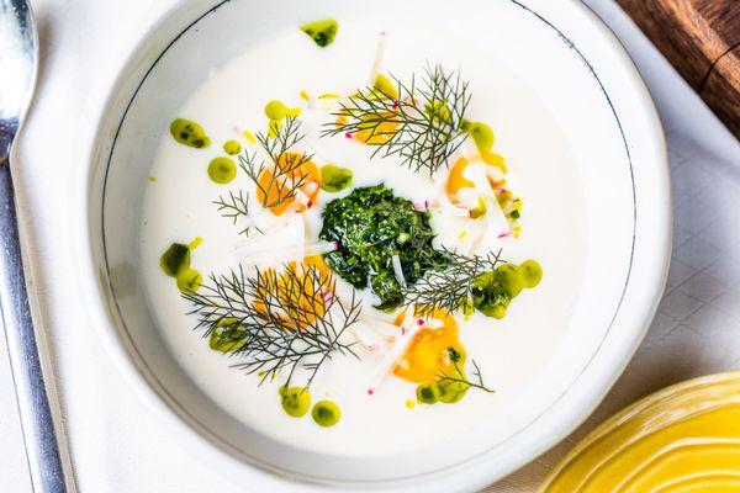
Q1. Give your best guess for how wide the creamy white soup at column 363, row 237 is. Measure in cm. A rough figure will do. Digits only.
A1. 16

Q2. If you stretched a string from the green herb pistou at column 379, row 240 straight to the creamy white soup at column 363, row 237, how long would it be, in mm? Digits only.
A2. 6

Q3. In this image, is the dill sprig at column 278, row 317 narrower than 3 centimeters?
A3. no

